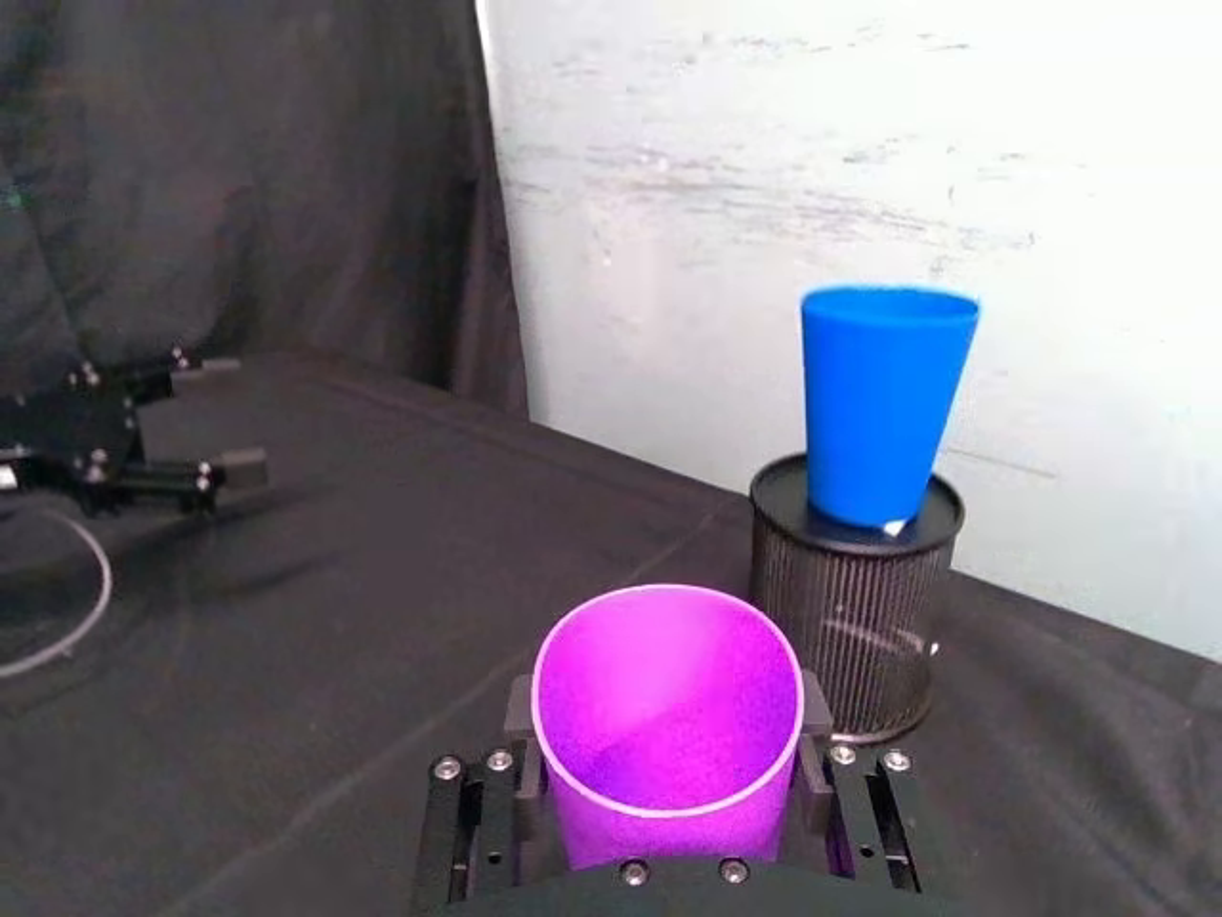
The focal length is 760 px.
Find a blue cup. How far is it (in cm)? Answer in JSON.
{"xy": [884, 348], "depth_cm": 25.2}
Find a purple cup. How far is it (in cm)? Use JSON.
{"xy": [669, 686], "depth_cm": 17.0}
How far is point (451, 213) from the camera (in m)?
0.925
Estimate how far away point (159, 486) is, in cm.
33.9
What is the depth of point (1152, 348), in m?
0.544
